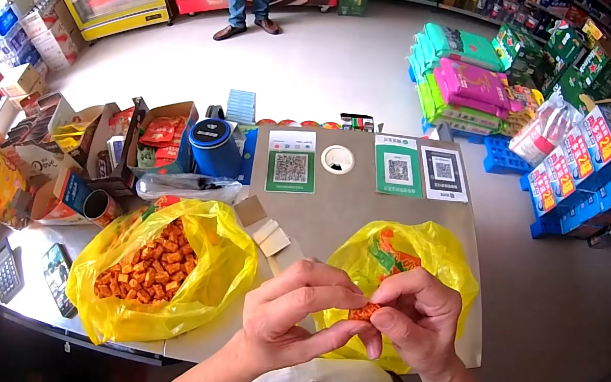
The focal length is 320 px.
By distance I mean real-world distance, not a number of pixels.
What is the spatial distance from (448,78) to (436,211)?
119.4 centimetres

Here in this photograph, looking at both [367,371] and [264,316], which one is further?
[367,371]

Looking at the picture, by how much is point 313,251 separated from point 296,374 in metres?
0.236

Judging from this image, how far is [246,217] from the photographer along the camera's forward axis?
0.583m

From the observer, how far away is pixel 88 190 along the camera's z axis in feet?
1.696

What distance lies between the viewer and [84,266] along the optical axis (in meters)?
0.382

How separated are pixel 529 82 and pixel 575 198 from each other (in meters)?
0.994

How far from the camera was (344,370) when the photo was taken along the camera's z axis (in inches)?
14.36

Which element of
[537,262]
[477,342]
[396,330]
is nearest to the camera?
[396,330]

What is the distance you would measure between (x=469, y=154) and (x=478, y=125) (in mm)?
209

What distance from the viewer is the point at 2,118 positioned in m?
1.294

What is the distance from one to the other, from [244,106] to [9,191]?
0.574m

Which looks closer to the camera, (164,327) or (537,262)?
(164,327)

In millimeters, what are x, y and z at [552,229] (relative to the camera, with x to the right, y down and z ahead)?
(1519, 196, 1478)

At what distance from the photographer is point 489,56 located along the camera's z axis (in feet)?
4.889

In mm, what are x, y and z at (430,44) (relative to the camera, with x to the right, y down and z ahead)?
(738, -865, 1600)

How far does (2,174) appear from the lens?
1.371 ft

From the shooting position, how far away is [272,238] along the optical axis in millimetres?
538

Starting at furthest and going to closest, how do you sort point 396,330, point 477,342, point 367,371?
1. point 477,342
2. point 367,371
3. point 396,330

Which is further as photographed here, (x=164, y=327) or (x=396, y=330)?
(x=164, y=327)

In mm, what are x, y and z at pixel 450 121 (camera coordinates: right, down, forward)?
(800, -393, 1579)

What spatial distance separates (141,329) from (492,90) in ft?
5.884

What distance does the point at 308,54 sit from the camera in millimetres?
1936
